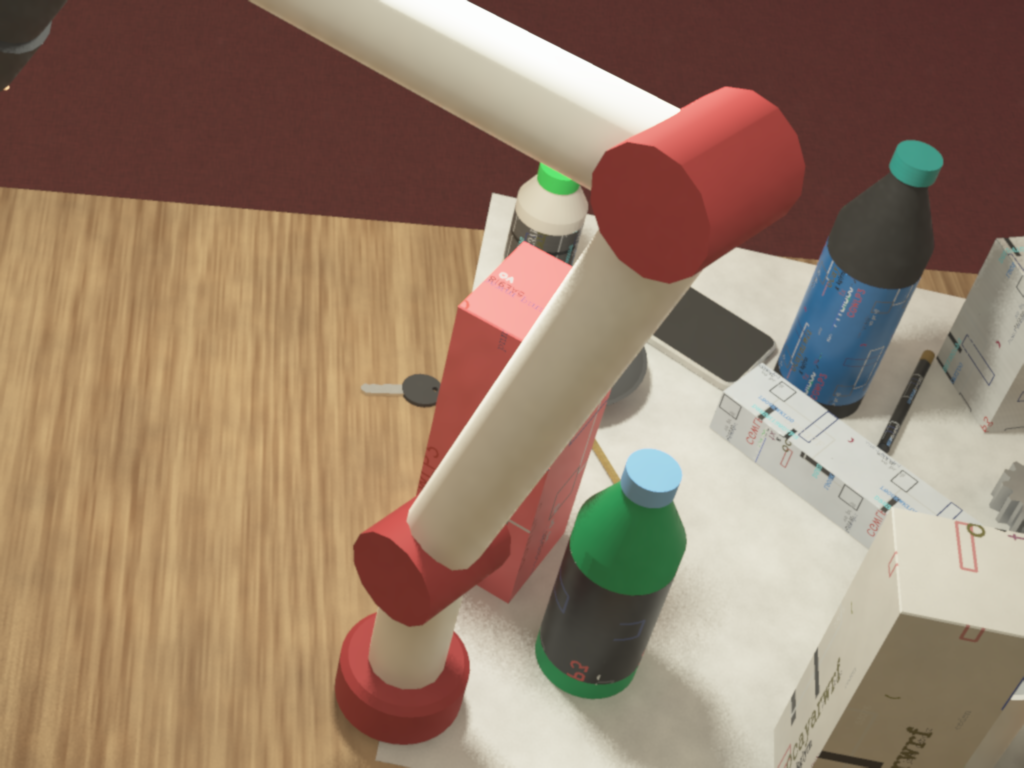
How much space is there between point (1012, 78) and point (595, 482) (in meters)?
2.309

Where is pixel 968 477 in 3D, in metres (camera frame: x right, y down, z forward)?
(0.312, 0.064, 1.161)

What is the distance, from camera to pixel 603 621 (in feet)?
3.028

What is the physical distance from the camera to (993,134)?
2993mm

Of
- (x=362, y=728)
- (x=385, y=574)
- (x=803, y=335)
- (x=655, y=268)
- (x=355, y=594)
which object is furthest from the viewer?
(x=803, y=335)

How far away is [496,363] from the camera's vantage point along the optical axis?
0.900 meters

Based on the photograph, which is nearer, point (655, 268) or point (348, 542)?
point (655, 268)

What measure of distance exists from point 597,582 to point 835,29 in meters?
2.427

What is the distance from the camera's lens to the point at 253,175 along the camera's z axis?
2.540m

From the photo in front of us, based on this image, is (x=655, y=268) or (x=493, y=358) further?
(x=493, y=358)

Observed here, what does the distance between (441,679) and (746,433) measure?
1.013 ft

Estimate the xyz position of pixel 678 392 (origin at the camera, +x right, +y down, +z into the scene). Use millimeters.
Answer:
(114, 6, 1167)

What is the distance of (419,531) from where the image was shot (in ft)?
2.709

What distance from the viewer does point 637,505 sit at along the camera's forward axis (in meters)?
0.883

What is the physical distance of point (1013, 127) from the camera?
3021mm

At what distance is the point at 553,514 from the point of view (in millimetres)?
998

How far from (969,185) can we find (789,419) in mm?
1886
